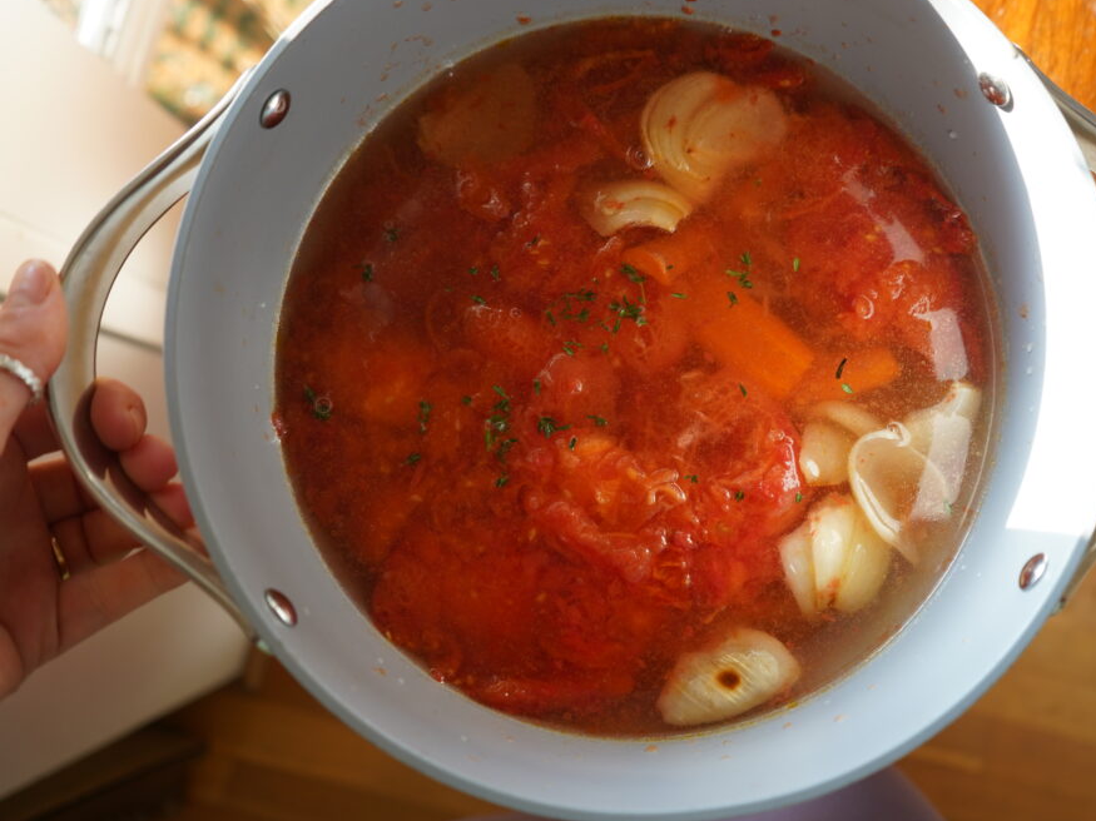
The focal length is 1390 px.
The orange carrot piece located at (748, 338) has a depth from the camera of 45.4 centimeters.
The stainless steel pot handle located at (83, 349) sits 38.9 centimeters from the camera.
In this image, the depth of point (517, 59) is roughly 46.5 centimeters.
